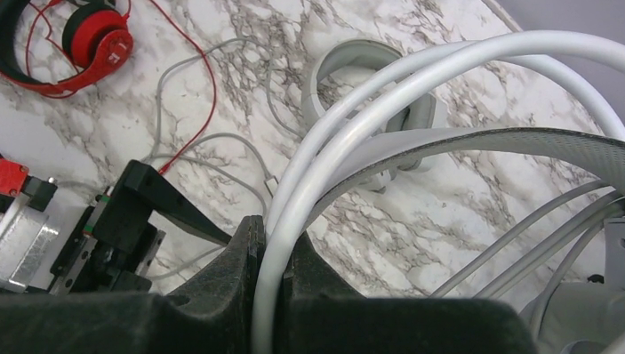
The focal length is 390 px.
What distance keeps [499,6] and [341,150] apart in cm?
67.4

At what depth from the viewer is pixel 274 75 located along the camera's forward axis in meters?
0.573

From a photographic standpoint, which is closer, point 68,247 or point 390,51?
point 68,247

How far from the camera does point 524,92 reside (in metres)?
0.621

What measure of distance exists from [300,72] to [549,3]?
15.07 inches

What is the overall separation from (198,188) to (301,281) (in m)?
0.476

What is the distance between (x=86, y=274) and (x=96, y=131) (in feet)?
1.071

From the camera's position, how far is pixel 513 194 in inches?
23.26

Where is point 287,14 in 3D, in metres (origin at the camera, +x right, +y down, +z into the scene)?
(-0.039, -0.249, 0.590)

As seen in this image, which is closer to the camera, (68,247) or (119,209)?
(68,247)

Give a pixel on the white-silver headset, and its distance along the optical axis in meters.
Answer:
(346, 53), 0.542 meters

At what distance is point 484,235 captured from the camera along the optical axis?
1.886 feet

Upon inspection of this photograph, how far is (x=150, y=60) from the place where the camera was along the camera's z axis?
55.2 centimetres

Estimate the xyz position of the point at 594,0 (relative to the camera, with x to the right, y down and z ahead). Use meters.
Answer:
(0.380, -0.238, 0.536)

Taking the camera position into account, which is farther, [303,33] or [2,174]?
[303,33]

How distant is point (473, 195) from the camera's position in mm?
582

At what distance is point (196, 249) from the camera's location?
0.520 m

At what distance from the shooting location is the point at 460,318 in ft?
0.109
